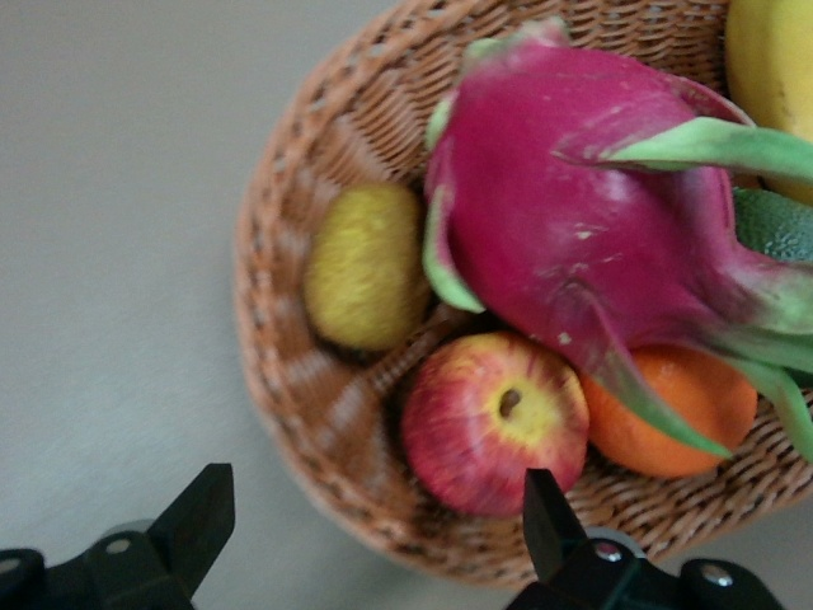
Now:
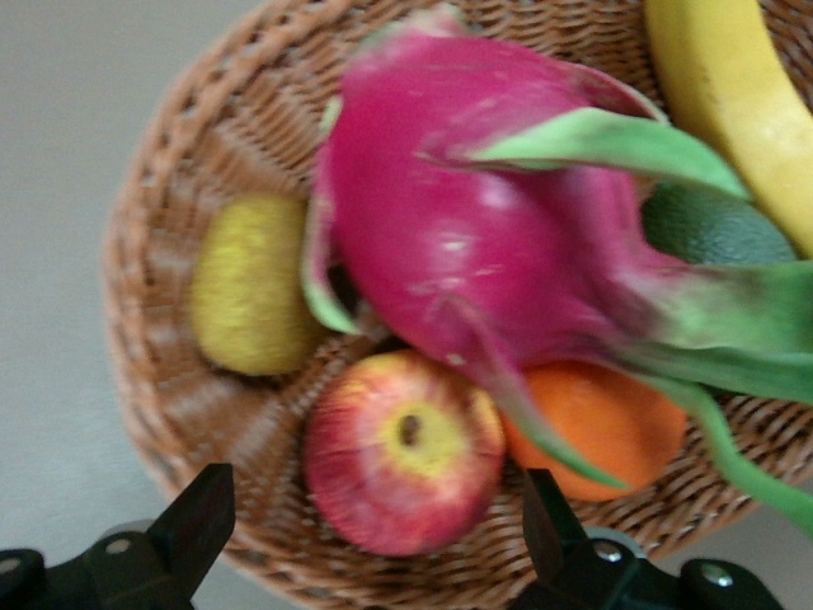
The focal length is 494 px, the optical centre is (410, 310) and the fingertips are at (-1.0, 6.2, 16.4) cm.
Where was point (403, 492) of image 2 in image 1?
[507, 458]
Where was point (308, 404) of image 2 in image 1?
[390, 381]
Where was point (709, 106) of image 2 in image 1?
[782, 118]
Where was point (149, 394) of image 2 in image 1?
[273, 359]
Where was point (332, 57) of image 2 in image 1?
[441, 60]
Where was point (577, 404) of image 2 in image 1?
[664, 385]
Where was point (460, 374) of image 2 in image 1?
[556, 354]
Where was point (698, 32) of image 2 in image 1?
[779, 50]
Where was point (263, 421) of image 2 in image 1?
[353, 393]
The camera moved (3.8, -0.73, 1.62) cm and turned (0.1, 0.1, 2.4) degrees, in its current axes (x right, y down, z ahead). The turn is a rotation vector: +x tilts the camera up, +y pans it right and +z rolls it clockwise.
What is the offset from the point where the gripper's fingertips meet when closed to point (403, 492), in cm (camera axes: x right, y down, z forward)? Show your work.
Match in image 1: (507, 458)
Lens distortion: small
Corrected for the turn = (507, 458) rotated by (-0.1, -0.1, -2.4) degrees = (512, 455)
Parallax in x = 512 − 403 = 109 px
Pixels from centre = 512 − 410 = 102 px
Depth = (focal length × move right − pixels from centre × move ahead) ÷ parallax = (494 × 3.8 − 102 × 1.62) ÷ 109 = (1877.2 − 165.24) ÷ 109 = 1711.96 ÷ 109 = 15.7 cm
Right of the camera = (x − centre x) × depth ÷ focal length = (403 − 410) × 15.7 ÷ 494 = -0.2 cm
Down from the camera = (y − centre y) × depth ÷ focal length = (492 − 310) × 15.7 ÷ 494 = 5.8 cm
From the fingertips = (right, down, depth) − fingertips = (-0.2, 5.8, 15.7) − (-1.0, 6.2, 16.4) = (0.8, -0.4, -0.7) cm
Would the fingertips close on that exact spot? yes
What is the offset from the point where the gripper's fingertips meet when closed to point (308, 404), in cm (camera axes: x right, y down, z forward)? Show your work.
Match in image 1: (390, 381)
Lens distortion: small
Corrected for the turn = (390, 381) rotated by (-0.1, -0.1, -2.4) degrees = (392, 383)
Parallax in x = 392 − 308 = 84 px
Pixels from centre = 392 − 410 = -18 px
Depth = (focal length × move right − pixels from centre × move ahead) ÷ parallax = (494 × 3.8 − (-18) × 1.62) ÷ 84 = (1877.2 − (-29.16)) ÷ 84 = 1906.36 ÷ 84 = 22.7 cm
Right of the camera = (x − centre x) × depth ÷ focal length = (308 − 410) × 22.7 ÷ 494 = -4.7 cm
Down from the camera = (y − centre y) × depth ÷ focal length = (404 − 310) × 22.7 ÷ 494 = 4.3 cm
From the fingertips = (right, down, depth) − fingertips = (-4.7, 4.3, 22.7) − (-1.0, 6.2, 16.4) = (-3.7, -1.9, 6.3) cm
Would the fingertips close on that exact spot? no
